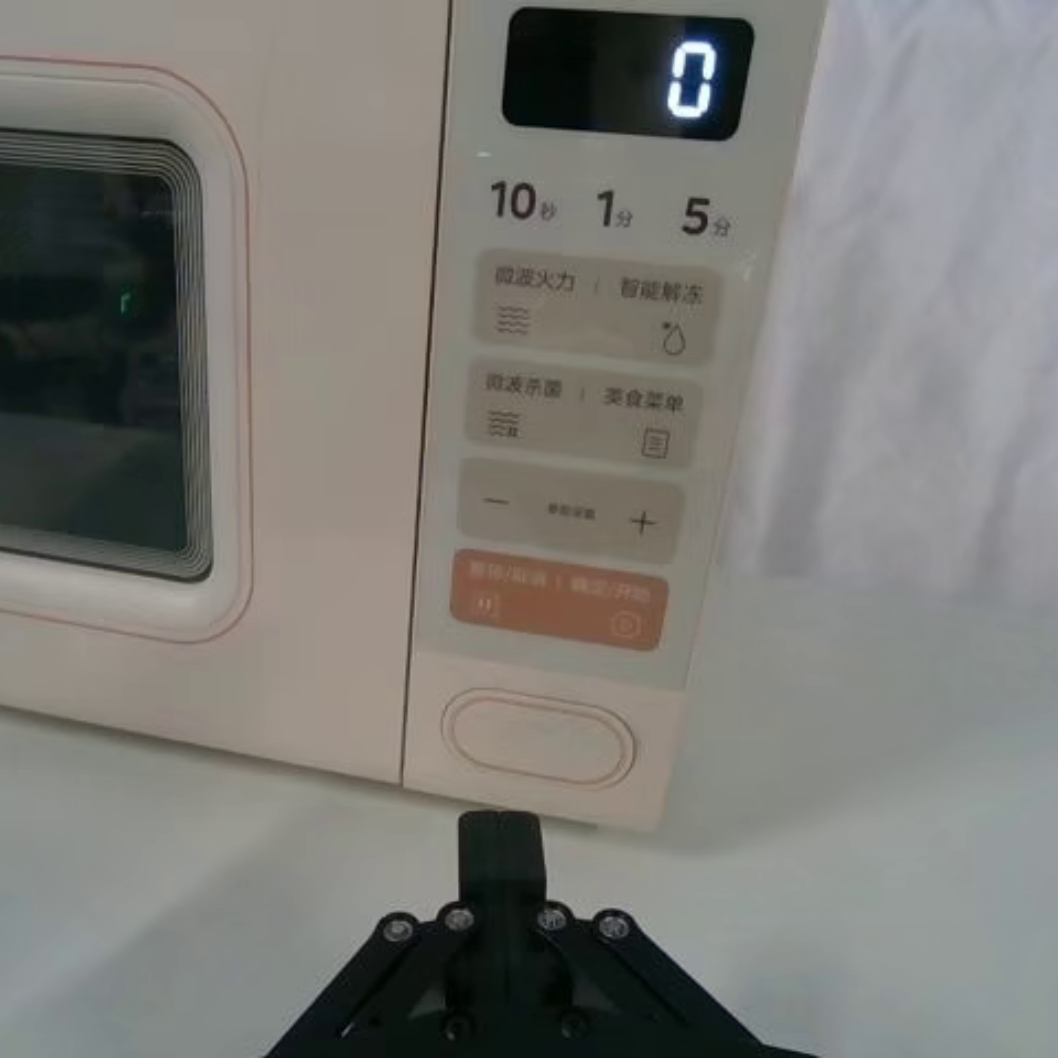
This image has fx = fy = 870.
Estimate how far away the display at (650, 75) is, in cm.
19.1
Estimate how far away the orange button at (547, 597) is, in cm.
24.0
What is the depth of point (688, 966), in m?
0.240
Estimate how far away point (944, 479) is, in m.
0.521
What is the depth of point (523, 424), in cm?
22.4
